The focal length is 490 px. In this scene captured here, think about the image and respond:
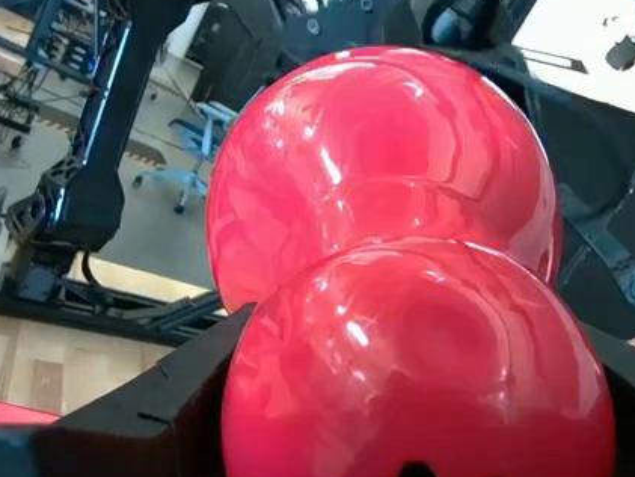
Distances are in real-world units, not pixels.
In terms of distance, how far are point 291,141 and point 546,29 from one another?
4.006 meters

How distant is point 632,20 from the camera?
329.4cm

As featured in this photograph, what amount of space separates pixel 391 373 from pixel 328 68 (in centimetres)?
7.5

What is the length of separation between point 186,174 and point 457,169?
3.686 meters

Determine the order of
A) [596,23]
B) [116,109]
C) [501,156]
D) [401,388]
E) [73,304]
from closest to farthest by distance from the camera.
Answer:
[401,388], [501,156], [116,109], [73,304], [596,23]

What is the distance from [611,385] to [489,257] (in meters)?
0.026

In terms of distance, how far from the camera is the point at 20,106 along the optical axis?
3031mm

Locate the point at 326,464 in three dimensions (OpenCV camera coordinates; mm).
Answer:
(1, 28, 61)

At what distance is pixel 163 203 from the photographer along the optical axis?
3438 millimetres

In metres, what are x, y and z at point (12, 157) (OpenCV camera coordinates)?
(-1.710, -0.455, 2.878)

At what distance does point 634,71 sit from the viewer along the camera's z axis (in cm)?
334.1

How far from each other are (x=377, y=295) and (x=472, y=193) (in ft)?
0.136

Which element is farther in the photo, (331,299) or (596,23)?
(596,23)

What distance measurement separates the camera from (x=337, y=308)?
0.218 feet

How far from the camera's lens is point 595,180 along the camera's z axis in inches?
77.66

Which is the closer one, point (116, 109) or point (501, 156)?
point (501, 156)

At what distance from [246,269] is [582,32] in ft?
13.495

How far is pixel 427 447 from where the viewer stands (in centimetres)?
6.0

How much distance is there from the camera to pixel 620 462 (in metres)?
0.067

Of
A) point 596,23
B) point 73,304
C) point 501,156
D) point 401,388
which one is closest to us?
point 401,388

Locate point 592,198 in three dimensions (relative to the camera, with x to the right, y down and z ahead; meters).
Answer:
(1.160, -0.169, 1.967)

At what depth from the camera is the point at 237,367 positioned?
7.2 centimetres

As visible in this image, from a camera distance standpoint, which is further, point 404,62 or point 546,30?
point 546,30
